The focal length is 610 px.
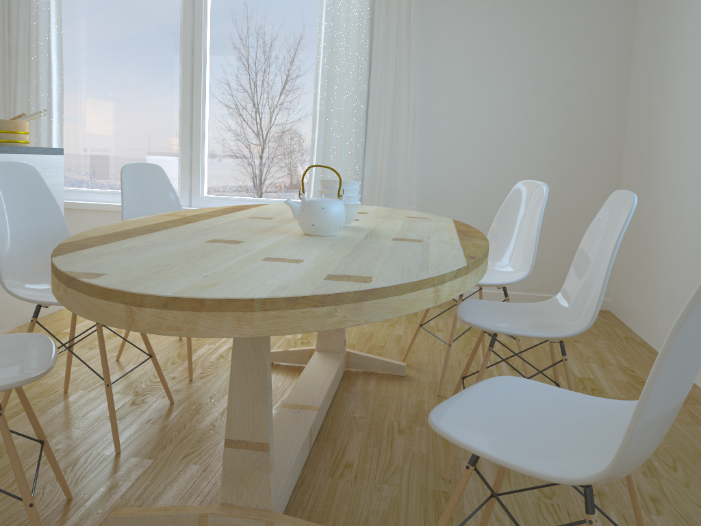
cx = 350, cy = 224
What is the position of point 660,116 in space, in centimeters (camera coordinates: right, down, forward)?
(176, -61, 343)

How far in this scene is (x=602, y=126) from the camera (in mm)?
4073

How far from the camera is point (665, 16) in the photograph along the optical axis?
135 inches

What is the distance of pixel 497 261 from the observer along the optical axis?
2850 mm

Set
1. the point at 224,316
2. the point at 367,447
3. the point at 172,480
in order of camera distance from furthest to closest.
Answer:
the point at 367,447
the point at 172,480
the point at 224,316

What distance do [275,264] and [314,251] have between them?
0.75 ft

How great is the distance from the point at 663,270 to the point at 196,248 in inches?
107

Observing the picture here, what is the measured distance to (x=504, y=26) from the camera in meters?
4.10

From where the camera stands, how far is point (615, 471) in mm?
893

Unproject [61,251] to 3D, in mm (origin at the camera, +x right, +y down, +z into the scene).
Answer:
(-641, 60, 1344)

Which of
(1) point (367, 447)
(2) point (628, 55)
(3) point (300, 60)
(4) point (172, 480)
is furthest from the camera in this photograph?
(3) point (300, 60)

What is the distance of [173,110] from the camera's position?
4.57 metres

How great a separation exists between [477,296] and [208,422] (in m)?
2.56

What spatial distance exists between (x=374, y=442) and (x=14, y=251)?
54.1 inches

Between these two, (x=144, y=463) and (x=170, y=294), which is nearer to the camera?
(x=170, y=294)

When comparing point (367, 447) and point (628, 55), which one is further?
point (628, 55)

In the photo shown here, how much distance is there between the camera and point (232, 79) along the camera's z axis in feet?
14.7

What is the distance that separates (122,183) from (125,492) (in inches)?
57.3

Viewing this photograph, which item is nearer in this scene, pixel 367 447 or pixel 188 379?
pixel 367 447

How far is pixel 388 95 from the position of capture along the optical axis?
416cm

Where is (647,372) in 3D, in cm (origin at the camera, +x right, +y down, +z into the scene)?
(143, 71, 292)

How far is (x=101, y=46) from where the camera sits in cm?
459

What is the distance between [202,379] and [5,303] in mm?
1283
